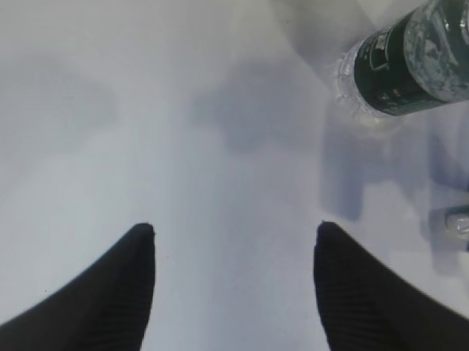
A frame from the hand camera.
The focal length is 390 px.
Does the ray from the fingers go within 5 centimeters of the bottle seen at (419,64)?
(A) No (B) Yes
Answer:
(A)
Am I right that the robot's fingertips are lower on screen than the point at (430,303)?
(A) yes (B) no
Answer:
(B)
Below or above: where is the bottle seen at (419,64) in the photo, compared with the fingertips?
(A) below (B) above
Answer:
(B)
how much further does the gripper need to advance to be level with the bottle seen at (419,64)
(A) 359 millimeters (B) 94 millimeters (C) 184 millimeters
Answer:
(B)
